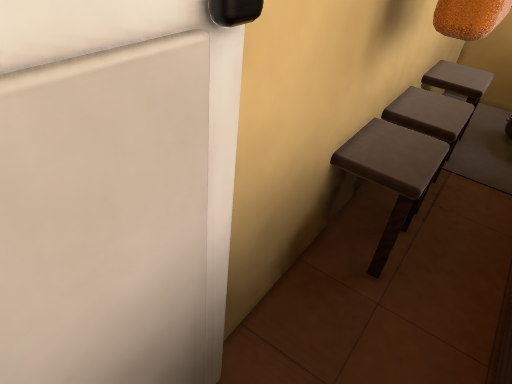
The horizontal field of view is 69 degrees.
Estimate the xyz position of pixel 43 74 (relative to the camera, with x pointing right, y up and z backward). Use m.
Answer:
(-0.168, 0.093, -0.297)

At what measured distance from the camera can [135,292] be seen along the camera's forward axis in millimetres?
521

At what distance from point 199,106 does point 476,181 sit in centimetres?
218.6

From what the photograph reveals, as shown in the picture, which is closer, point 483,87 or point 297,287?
point 297,287

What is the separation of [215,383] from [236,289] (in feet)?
0.876

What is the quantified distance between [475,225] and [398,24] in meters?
1.087

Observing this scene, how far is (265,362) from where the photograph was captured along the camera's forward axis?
121.3 cm

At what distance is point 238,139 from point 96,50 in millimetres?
459

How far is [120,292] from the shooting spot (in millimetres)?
493

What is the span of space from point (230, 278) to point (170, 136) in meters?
0.705

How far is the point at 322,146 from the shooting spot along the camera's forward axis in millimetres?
1247

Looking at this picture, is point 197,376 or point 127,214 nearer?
point 127,214

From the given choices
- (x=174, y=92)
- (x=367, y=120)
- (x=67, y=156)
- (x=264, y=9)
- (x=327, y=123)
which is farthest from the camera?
(x=367, y=120)

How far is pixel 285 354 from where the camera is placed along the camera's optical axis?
124.1cm

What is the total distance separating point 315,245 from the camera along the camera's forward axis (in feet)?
5.430

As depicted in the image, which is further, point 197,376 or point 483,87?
point 483,87

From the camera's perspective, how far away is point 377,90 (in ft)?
4.952

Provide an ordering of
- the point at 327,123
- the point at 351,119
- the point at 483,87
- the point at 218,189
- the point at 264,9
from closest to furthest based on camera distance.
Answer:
the point at 218,189 < the point at 264,9 < the point at 327,123 < the point at 351,119 < the point at 483,87

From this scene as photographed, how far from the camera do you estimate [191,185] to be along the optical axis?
523 millimetres

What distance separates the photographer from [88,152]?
0.359 meters

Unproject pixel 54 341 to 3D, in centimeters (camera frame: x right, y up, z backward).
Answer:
(-23.1, -17.1, -43.0)

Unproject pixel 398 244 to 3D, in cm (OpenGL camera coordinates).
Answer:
(64.8, -23.9, -170.8)

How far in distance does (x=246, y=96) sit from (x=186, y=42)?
34.7 centimetres
